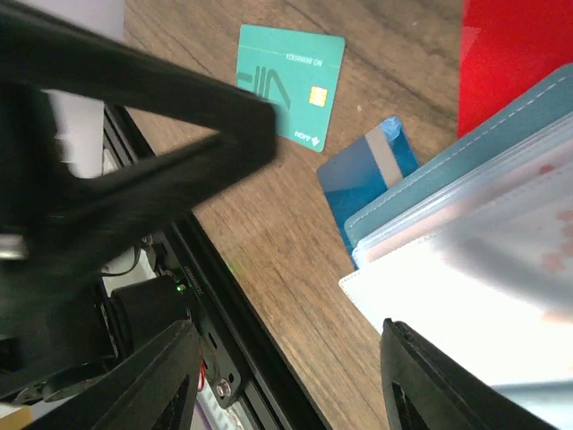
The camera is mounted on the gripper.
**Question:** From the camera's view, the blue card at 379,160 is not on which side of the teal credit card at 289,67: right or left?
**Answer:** left

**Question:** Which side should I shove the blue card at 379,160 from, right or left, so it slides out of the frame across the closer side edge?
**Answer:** left

